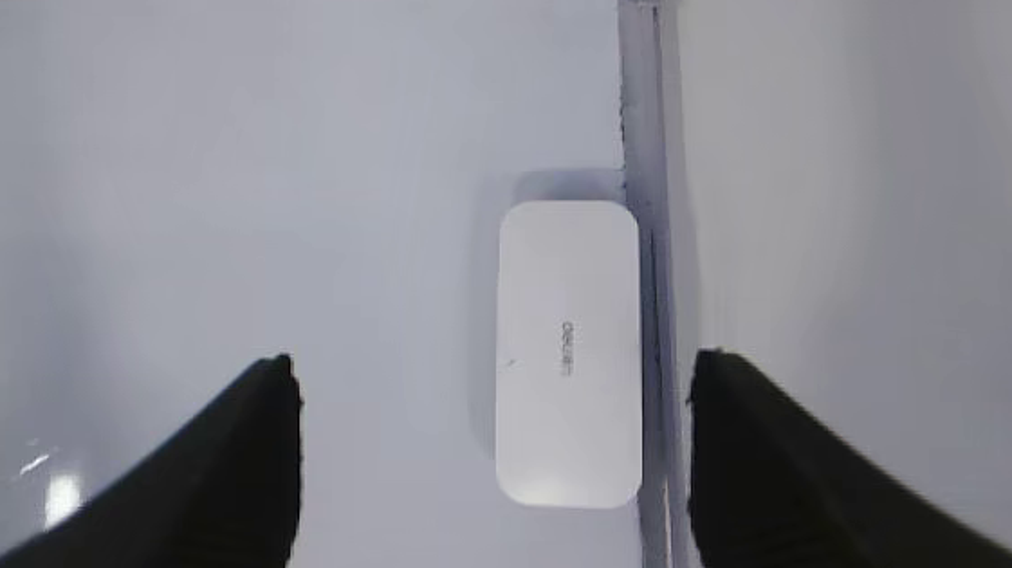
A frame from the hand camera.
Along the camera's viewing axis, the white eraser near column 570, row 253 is 387 millimetres out.
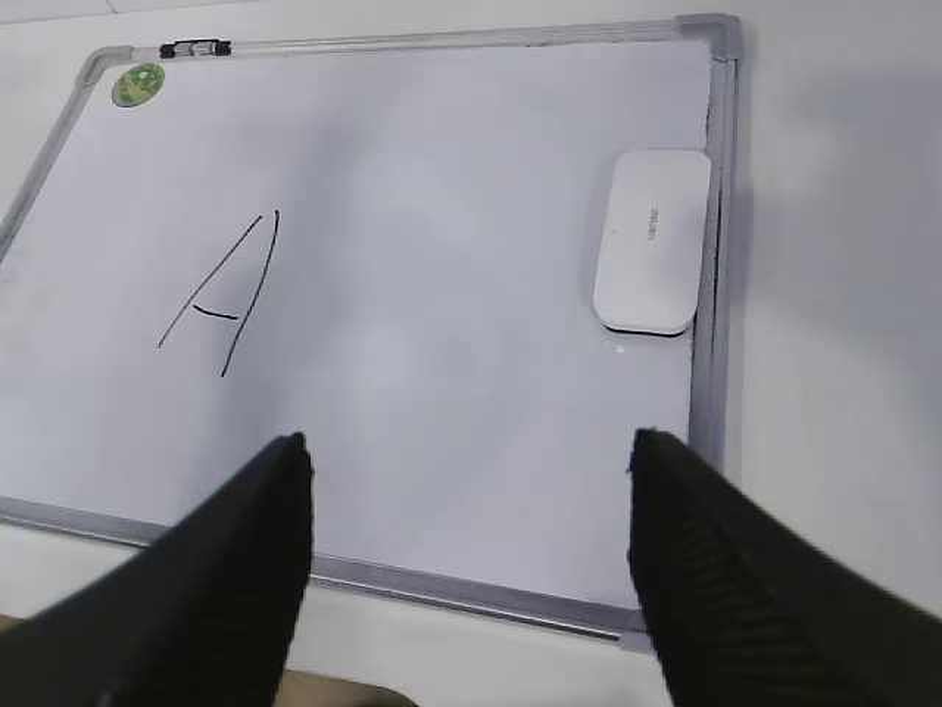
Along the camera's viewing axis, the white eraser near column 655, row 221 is 451 millimetres out.
